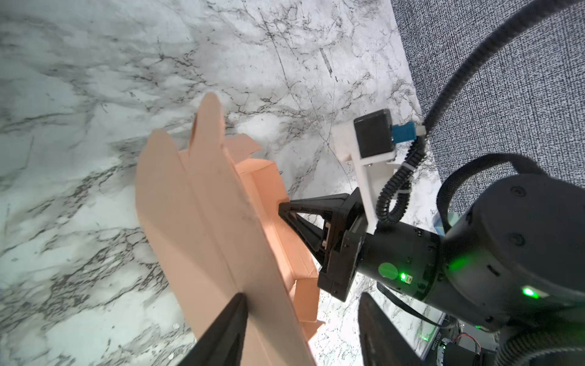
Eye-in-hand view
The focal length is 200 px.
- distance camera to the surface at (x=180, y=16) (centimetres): 21.9
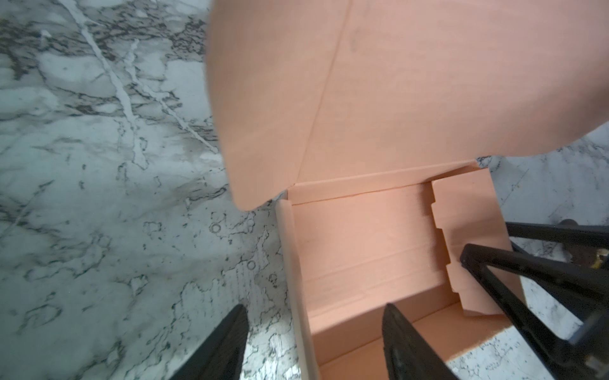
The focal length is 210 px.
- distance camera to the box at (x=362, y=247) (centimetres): 15.5
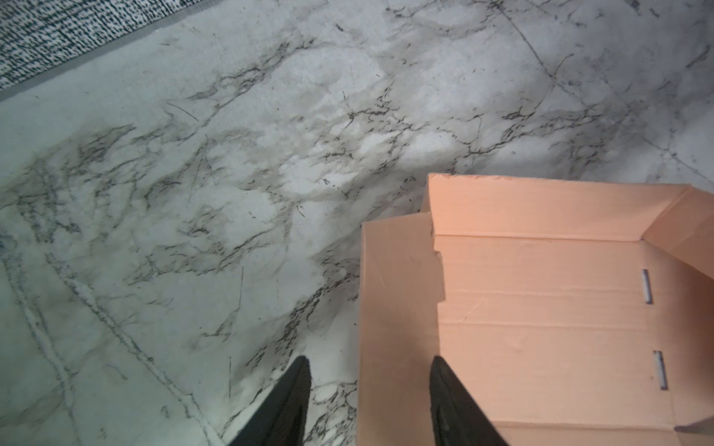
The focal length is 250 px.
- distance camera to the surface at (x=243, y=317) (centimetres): 14.7
